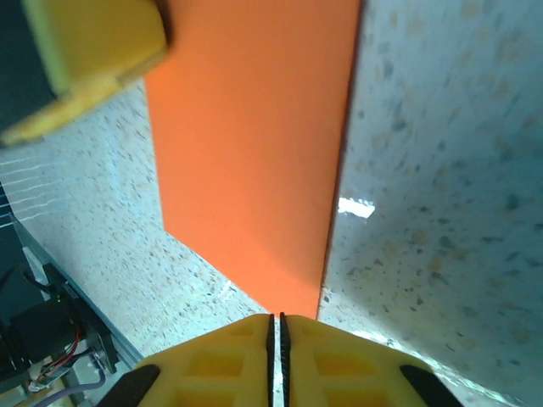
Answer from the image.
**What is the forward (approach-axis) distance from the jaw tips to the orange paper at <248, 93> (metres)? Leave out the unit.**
0.035

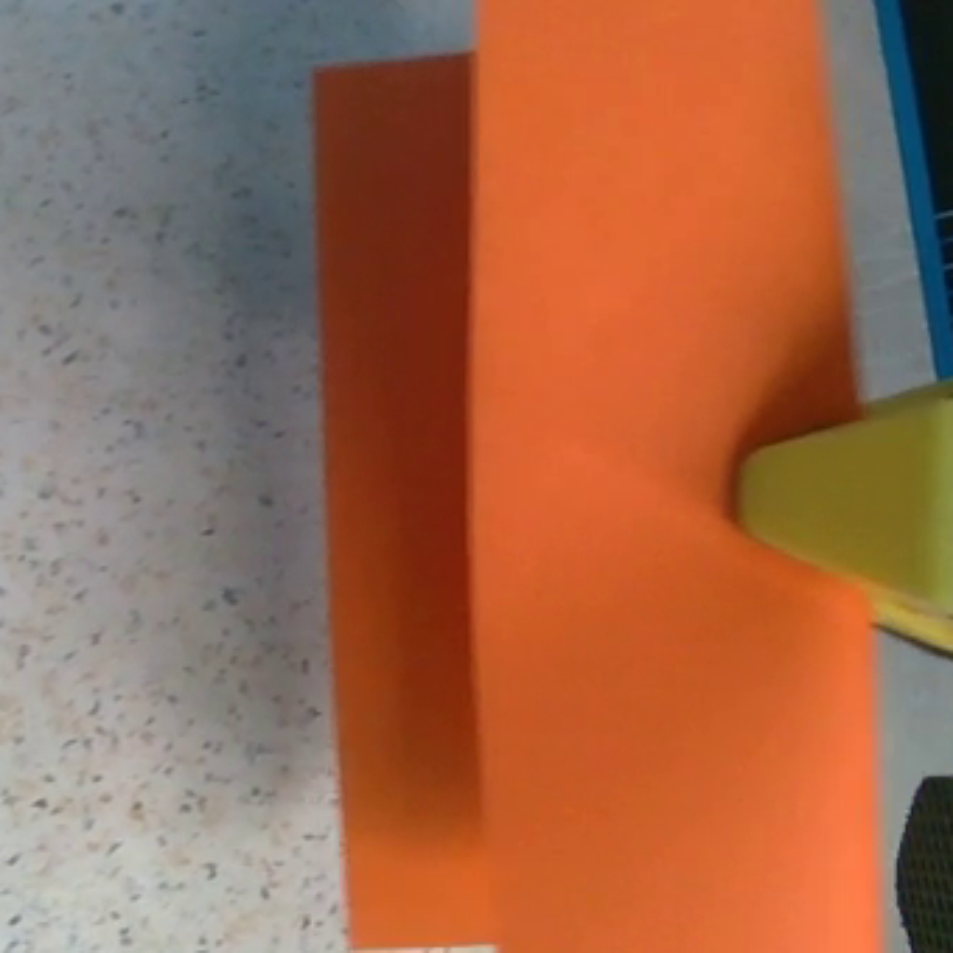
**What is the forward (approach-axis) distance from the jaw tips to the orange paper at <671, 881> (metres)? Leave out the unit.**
0.065

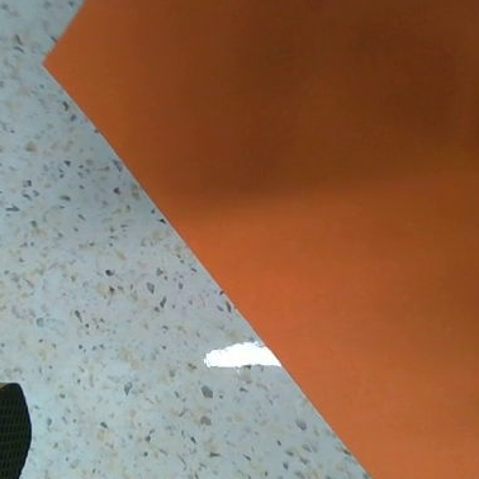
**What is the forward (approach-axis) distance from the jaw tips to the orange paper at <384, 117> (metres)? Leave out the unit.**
0.031

